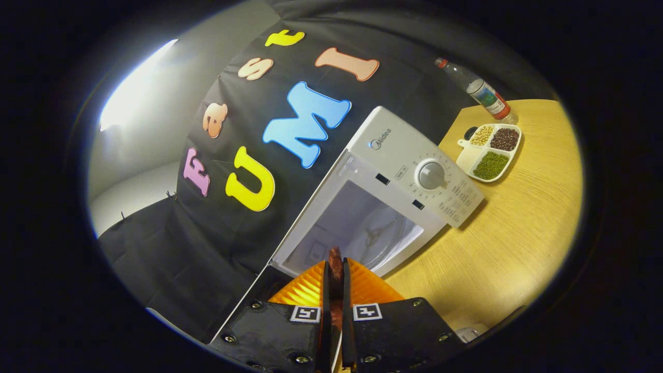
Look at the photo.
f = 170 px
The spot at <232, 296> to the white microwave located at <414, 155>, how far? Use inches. 45.5 in.
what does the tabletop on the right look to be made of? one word Wood
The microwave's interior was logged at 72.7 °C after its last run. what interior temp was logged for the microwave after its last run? 72.7 °C
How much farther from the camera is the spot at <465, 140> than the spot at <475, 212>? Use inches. 4.5 in.
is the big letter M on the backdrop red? No, it's blue
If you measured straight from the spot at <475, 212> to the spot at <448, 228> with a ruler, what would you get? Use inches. 2.5 in.
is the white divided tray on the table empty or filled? Filled
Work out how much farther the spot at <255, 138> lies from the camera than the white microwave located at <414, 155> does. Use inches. 19.8 in.
